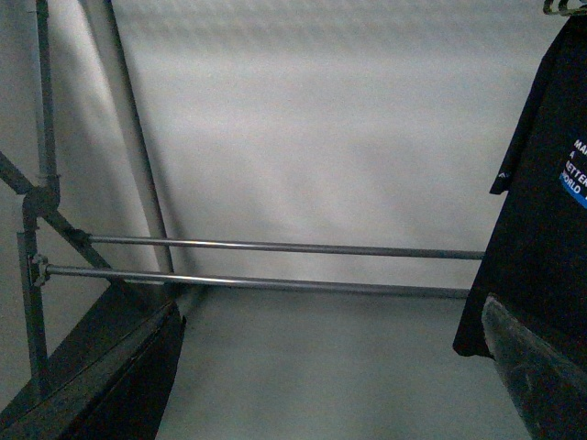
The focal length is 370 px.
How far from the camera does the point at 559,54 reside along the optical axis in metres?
0.603

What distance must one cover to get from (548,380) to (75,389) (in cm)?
9.6

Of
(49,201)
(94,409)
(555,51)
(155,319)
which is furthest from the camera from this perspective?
(49,201)

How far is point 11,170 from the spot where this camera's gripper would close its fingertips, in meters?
1.065

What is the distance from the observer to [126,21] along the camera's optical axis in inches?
45.36

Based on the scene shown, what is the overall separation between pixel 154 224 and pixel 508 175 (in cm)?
123.7

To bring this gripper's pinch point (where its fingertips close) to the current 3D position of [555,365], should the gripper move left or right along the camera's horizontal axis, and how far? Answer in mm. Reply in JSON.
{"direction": "right", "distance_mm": 45}

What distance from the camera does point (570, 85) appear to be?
0.593 metres

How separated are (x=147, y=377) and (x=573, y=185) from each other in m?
0.709

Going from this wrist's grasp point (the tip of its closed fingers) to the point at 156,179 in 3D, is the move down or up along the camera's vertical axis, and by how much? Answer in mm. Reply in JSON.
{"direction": "up", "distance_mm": 198}

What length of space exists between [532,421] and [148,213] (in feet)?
4.845

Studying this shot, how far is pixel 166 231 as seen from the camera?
5.016 ft

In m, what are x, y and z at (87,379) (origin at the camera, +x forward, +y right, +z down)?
(0.072, -0.041, 0.031)

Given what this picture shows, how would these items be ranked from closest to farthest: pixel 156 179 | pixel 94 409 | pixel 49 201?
pixel 94 409 < pixel 49 201 < pixel 156 179

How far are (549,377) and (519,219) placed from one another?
734mm

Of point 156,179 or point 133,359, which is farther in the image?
point 156,179

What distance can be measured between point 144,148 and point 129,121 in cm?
11.6

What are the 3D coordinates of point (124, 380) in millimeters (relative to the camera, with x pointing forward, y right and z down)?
(72, -34, 31)

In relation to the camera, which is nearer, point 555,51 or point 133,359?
point 133,359

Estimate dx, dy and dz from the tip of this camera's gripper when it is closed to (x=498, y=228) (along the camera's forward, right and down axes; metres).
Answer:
(0.623, 0.400, -0.014)

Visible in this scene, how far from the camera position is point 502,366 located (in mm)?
91

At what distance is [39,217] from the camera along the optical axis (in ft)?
3.312

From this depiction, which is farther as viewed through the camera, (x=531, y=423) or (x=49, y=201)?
(x=49, y=201)

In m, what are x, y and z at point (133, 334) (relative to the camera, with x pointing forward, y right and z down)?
(0.086, -0.038, 0.026)

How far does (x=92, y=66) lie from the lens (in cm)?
114.9

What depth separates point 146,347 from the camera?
0.263 feet

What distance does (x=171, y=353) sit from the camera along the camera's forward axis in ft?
0.305
